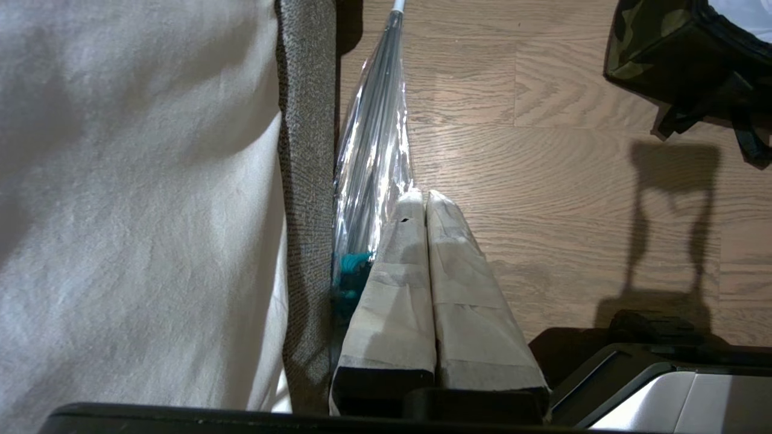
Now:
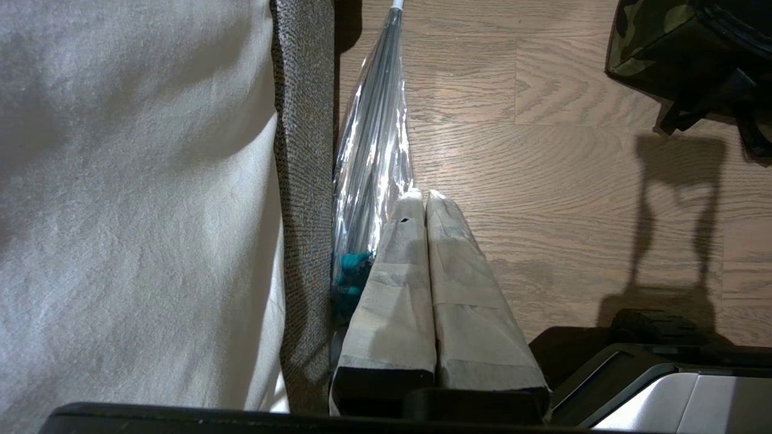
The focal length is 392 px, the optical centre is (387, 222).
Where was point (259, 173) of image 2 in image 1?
[264, 170]
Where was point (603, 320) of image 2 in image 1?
[601, 321]
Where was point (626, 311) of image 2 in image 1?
[624, 312]
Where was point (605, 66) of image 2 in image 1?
[604, 69]
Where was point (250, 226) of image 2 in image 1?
[255, 223]
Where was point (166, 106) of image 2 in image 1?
[176, 102]
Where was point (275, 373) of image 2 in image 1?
[278, 370]
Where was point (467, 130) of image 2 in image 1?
[467, 132]
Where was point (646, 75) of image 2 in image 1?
[644, 78]
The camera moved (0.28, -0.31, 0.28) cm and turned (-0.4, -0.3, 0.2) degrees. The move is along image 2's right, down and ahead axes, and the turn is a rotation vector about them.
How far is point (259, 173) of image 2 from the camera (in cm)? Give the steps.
In image 1: (264, 170)
Lens distortion: small
With the camera's turn undone = (264, 170) rotated by (0.4, 0.3, -0.2) degrees = (266, 168)
Parallax in x = 266 - 259 = 7 px, too small to triangulate
Depth by eye ~ 21.8 cm
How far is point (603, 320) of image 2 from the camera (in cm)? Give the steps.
In image 1: (601, 321)
Lens distortion: small
With the camera's turn undone = (601, 321) rotated by (0.4, 0.3, -0.2) degrees = (604, 318)
Parallax in y = 318 - 320 = -2 px, too small to triangulate
Depth by eye ~ 58.2 cm
